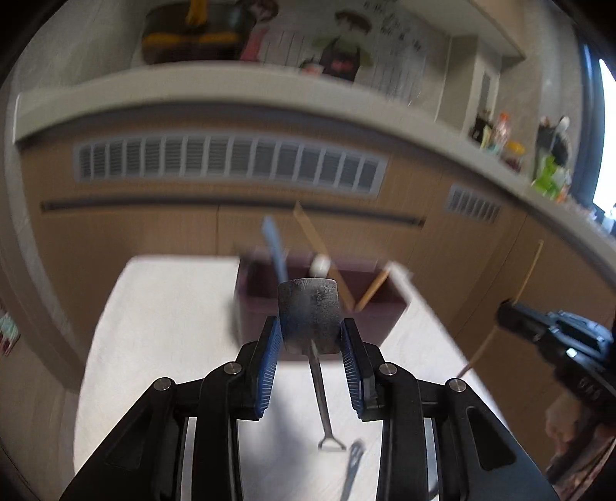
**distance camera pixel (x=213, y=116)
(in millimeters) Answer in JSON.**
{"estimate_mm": 288}

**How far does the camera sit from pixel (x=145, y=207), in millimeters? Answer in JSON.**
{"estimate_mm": 336}

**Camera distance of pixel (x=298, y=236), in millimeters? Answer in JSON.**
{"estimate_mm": 444}

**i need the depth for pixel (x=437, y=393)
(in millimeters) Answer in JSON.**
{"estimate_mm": 65}

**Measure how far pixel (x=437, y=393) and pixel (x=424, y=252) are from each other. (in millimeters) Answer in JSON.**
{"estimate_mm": 550}

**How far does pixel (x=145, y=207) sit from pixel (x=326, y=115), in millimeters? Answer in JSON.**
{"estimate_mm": 343}

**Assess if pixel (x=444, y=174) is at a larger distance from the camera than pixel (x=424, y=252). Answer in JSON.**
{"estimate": false}

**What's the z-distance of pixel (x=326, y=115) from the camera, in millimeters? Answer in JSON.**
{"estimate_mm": 326}

